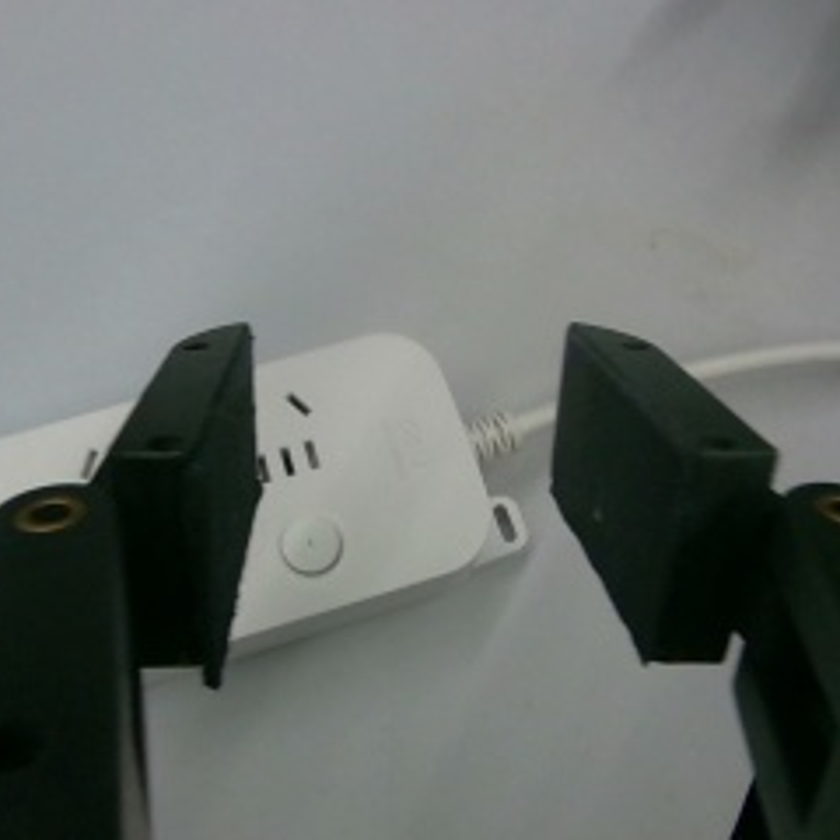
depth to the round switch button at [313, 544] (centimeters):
19
